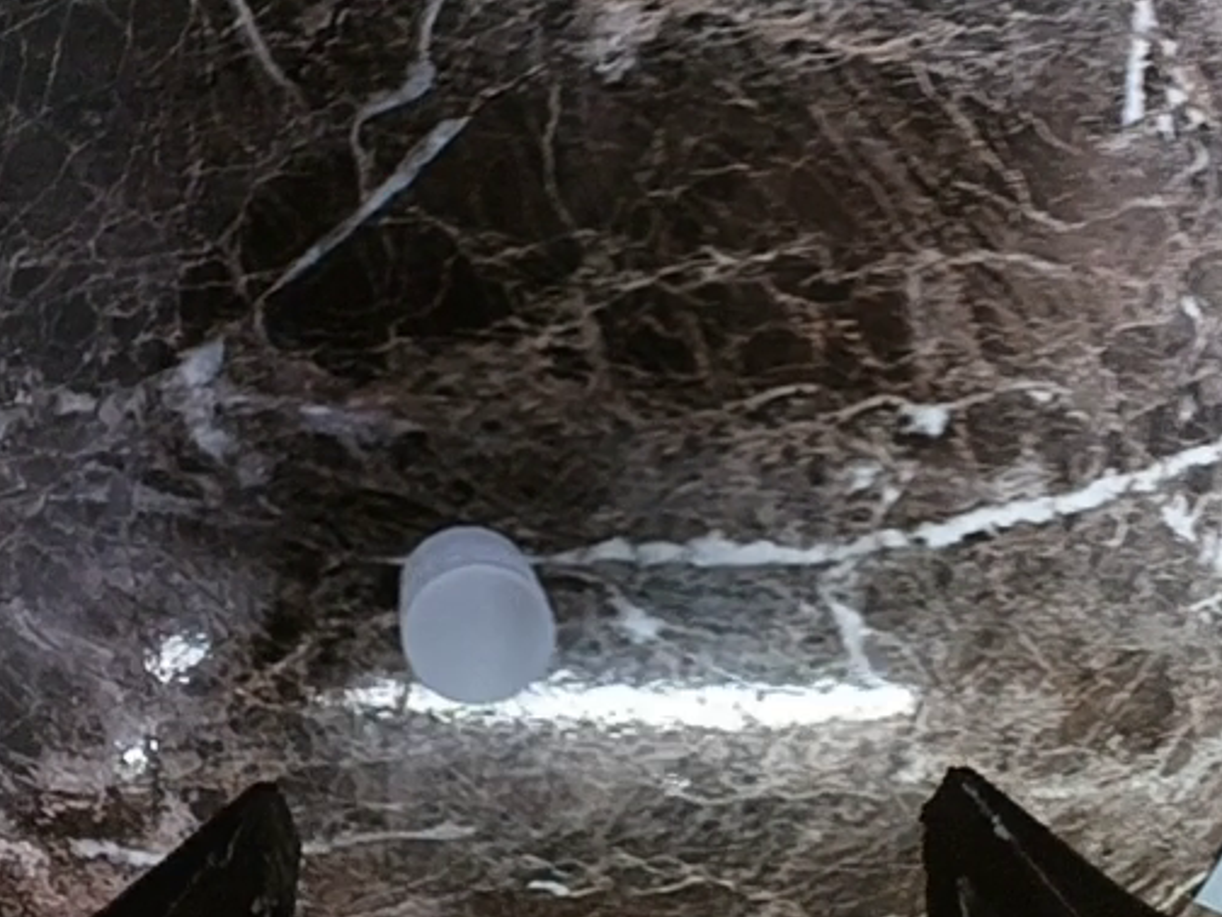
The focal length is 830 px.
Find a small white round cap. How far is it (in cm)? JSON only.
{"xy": [476, 614], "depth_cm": 11.9}
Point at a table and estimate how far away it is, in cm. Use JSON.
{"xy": [617, 884], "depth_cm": 15.3}
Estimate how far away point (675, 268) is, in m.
0.145
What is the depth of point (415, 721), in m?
0.141
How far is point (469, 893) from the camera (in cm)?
14.6
